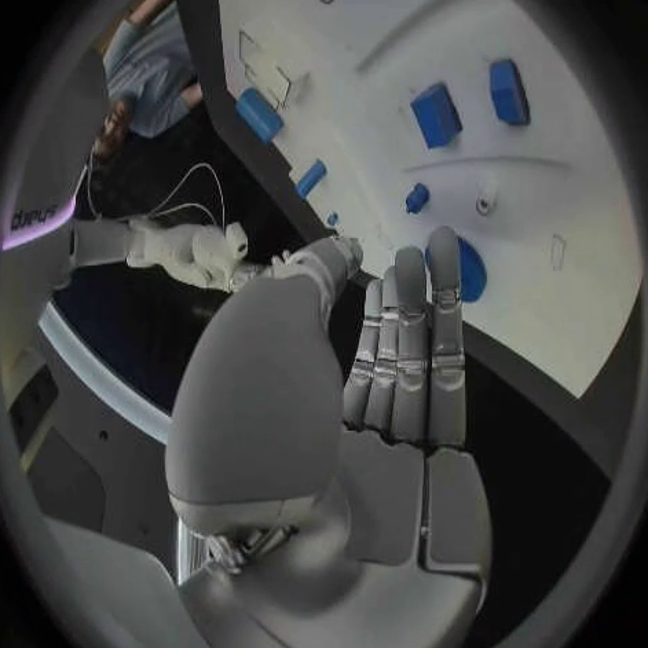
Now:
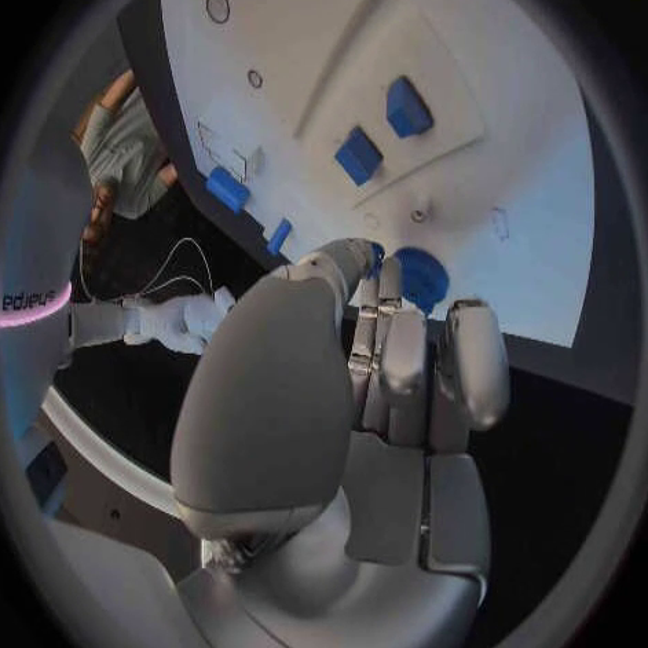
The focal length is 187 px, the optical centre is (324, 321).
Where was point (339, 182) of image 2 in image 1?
[397, 137]
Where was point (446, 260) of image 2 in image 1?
[490, 264]
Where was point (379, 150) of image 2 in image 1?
[459, 119]
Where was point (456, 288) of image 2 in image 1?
[493, 294]
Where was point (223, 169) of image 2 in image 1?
[257, 91]
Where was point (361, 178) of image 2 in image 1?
[436, 140]
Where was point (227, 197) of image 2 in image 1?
[257, 123]
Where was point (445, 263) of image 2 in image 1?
[487, 266]
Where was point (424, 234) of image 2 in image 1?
[477, 228]
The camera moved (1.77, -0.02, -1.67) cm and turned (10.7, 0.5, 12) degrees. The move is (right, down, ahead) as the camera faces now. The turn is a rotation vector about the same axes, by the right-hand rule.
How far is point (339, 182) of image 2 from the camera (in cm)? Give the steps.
Same point in image 1: (397, 137)
Lens distortion: too large to triangulate
Depth by eye ≈ 13.6 cm
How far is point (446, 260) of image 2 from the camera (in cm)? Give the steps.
Same point in image 1: (490, 264)
Lens distortion: too large to triangulate
Depth by eye ≈ 13.2 cm
